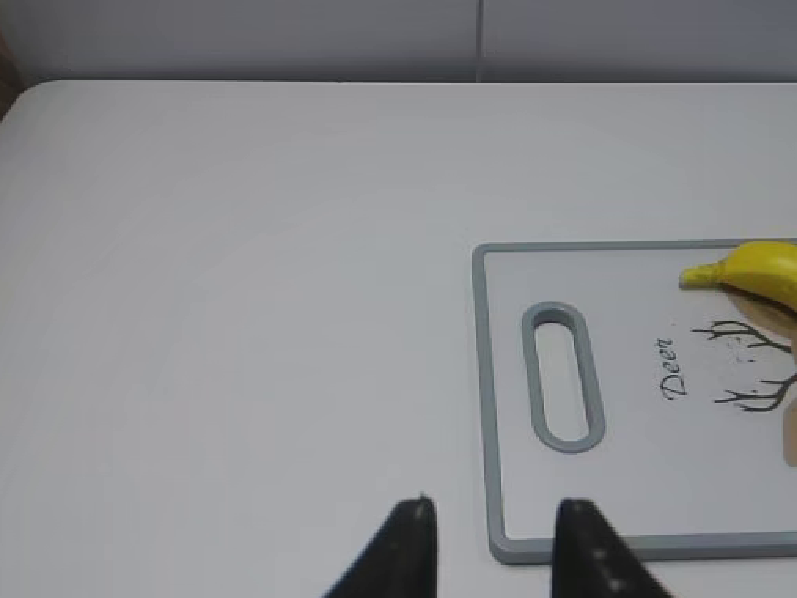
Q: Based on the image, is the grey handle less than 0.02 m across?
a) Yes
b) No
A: b) No
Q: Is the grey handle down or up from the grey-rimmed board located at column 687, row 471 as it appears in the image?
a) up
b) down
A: a) up
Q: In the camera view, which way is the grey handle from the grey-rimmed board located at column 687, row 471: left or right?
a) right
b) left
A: b) left
